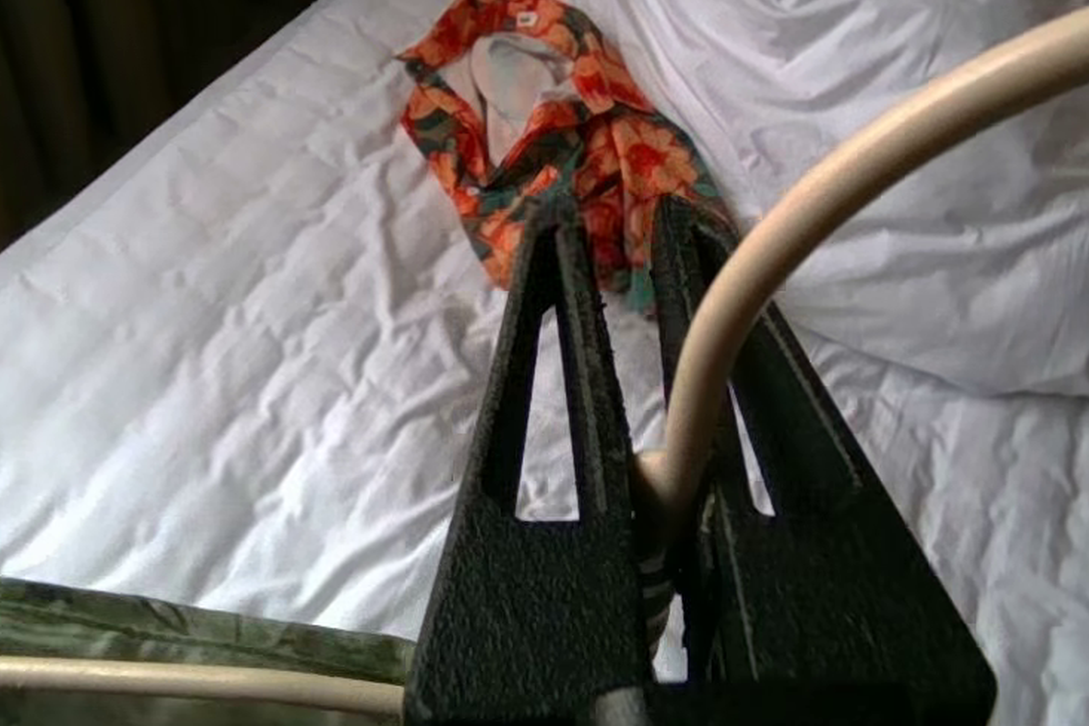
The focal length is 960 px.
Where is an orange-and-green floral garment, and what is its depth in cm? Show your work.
Position in the image: (562, 122)
Endpoints: (462, 224), (636, 85)
Size in pixels = sqrt((636 - 462)**2 + (224 - 85)**2) = 223 px
Actual size ~ 22.5 cm
Depth = focal length * actual size / size in pixels = 960 * 22.5 / 223 = 96.9 cm
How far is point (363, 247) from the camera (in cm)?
91.9
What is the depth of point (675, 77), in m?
0.96
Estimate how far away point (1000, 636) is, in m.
0.77
